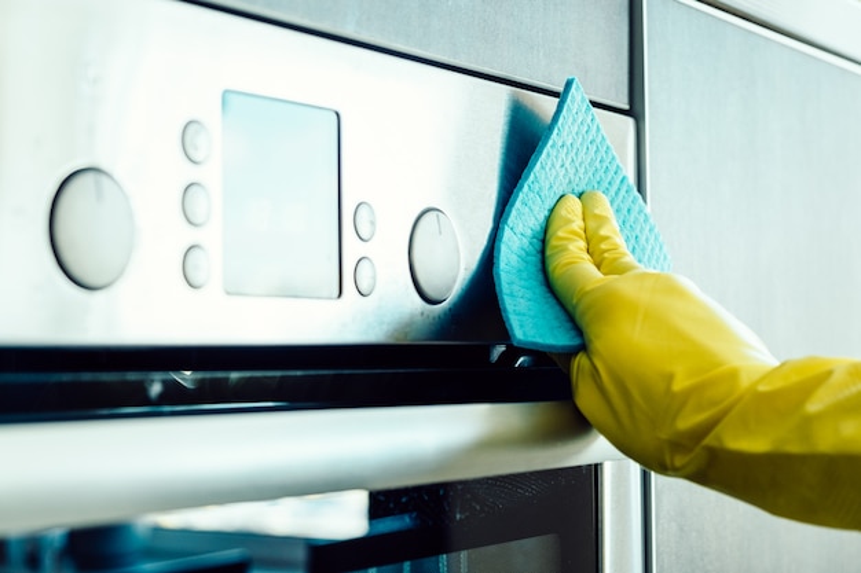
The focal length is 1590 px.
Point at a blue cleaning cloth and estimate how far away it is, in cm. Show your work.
Position in the image: (532, 208)
Edge pixels: (527, 345), (587, 98)
Size in the image = sqrt((587 - 527)^2 + (345 - 98)^2) = 254 px
Physical size: about 10.8 cm
Depth = focal length * physical size / size in the image = 1590 * 10.8 / 254 = 67.6 cm
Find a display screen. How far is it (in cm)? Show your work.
Position in the image: (279, 198)
Edge pixels: (274, 99), (288, 294)
Size in the image = sqrt((288 - 274)^2 + (294 - 99)^2) = 196 px
Physical size: about 7.3 cm
Depth = focal length * physical size / size in the image = 1590 * 7.3 / 196 = 59.2 cm
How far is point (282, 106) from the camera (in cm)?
59.0
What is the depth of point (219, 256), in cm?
56.8
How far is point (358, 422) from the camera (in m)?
0.565
